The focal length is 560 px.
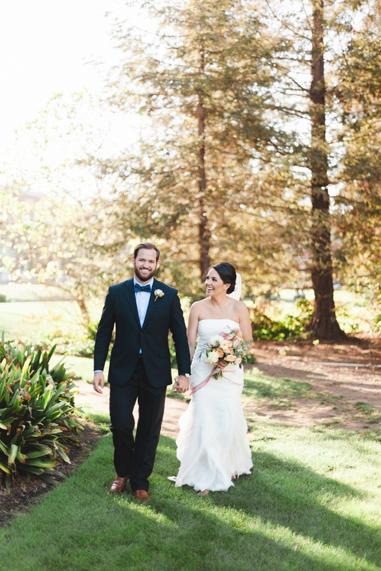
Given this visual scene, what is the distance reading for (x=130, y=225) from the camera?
36.1 feet

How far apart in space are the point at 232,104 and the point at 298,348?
5.86 metres

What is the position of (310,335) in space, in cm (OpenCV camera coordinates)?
(311, 130, 1447)

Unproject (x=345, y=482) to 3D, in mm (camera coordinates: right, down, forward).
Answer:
(1325, 1691, 4814)

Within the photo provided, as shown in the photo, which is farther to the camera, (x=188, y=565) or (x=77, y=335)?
(x=77, y=335)

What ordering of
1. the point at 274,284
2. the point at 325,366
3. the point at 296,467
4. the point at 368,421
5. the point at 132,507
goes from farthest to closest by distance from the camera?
1. the point at 274,284
2. the point at 325,366
3. the point at 368,421
4. the point at 296,467
5. the point at 132,507

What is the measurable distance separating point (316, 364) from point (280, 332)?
139 inches

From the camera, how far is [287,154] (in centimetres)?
1184

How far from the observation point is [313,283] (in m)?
14.2

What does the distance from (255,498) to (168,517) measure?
0.77 m

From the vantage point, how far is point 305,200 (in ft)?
49.2

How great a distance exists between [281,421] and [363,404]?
1481 mm

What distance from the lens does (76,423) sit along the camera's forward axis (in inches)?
233

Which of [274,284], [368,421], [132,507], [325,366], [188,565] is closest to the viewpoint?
[188,565]

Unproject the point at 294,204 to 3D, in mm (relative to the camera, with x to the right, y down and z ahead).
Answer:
(2420, -1887, 13015)

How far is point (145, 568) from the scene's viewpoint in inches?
129

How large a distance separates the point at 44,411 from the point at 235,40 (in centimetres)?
918

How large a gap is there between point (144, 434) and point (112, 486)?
0.51 metres

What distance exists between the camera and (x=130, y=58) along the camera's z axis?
11.8 metres

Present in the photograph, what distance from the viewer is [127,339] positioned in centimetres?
427

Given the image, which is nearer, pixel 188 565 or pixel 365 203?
pixel 188 565

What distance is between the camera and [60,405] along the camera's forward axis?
517 centimetres

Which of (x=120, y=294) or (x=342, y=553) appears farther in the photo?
(x=120, y=294)
